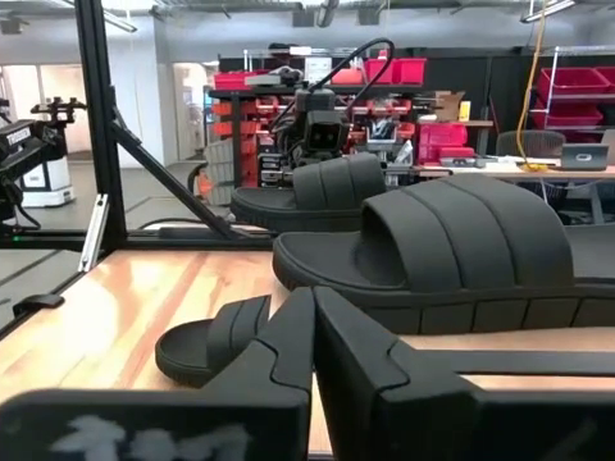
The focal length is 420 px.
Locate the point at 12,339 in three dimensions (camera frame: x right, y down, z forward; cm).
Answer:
(-33.8, 12.6, 44.1)

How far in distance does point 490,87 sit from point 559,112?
677mm

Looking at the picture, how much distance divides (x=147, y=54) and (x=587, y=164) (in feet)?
14.758

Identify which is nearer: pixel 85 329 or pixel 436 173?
pixel 85 329

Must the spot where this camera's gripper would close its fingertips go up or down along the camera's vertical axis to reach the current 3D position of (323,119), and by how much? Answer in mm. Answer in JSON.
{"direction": "up", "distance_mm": 172}

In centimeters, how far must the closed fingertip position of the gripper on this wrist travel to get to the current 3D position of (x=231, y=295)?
47.8

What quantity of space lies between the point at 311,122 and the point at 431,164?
1.886 meters

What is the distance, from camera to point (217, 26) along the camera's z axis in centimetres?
465.1

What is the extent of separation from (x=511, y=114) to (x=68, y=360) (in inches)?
156.51

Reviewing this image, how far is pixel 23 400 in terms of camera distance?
32 mm

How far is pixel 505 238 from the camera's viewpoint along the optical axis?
192 mm

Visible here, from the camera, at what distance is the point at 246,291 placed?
0.585 metres

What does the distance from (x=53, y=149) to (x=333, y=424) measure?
822 mm

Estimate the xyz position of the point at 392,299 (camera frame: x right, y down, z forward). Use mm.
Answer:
(39, 32, 196)

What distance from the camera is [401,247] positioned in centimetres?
19.7

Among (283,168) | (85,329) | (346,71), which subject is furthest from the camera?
(346,71)

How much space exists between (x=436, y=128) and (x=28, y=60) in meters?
4.550

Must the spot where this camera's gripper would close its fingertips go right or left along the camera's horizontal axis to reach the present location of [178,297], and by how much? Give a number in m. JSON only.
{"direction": "left", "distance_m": 0.179}

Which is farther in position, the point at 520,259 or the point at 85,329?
the point at 85,329

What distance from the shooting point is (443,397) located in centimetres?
4.2

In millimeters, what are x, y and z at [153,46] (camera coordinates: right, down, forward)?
(-1818, -2166, 4699)

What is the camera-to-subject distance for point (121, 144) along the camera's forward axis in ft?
2.256

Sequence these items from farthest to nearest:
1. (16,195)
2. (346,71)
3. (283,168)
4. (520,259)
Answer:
1. (346,71)
2. (16,195)
3. (283,168)
4. (520,259)

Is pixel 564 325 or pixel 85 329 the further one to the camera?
pixel 85 329

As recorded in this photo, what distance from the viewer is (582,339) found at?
200 mm

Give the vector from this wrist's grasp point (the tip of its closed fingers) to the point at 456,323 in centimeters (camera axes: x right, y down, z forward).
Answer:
(6.9, 2.5, 9.0)

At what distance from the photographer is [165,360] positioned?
1.247 feet
